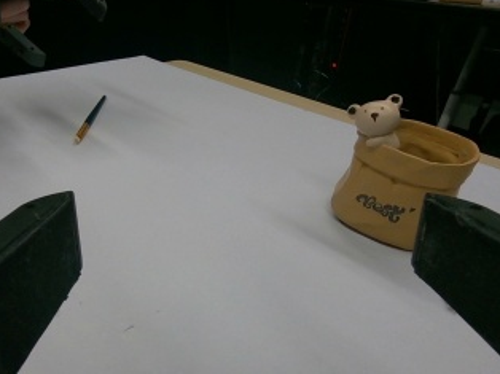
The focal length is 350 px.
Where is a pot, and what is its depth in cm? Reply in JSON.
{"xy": [398, 183], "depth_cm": 23.4}
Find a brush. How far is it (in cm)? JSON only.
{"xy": [91, 121], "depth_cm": 42.9}
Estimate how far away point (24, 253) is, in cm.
6.4
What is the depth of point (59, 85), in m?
0.55
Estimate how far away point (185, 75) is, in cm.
61.7
